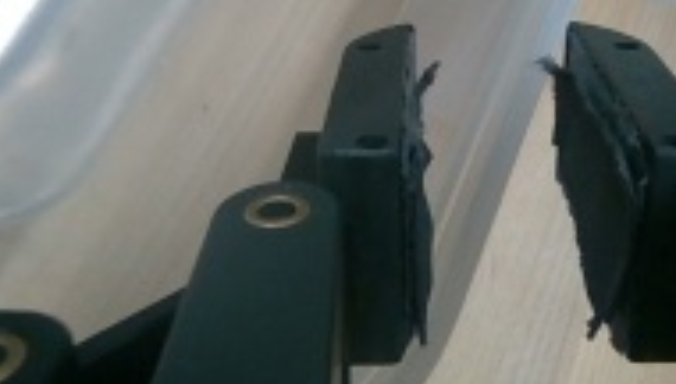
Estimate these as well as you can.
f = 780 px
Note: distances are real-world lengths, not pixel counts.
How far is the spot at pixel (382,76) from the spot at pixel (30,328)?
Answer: Taking depth into account, the spot at pixel (382,76) and the spot at pixel (30,328) are 0.047 m apart.
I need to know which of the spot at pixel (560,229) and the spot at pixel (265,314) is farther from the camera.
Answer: Of the spot at pixel (560,229) and the spot at pixel (265,314), the one farther from the camera is the spot at pixel (560,229).
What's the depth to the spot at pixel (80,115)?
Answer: As far as I can tell, the spot at pixel (80,115) is 0.199 m from the camera.
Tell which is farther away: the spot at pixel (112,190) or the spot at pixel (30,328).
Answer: When the spot at pixel (112,190) and the spot at pixel (30,328) are compared by camera distance, the farther is the spot at pixel (112,190).
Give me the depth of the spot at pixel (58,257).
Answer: The camera depth at the spot at pixel (58,257) is 0.191 m.
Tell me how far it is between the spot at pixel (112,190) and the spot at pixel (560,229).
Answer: Between the spot at pixel (112,190) and the spot at pixel (560,229), the distance is 0.115 m.
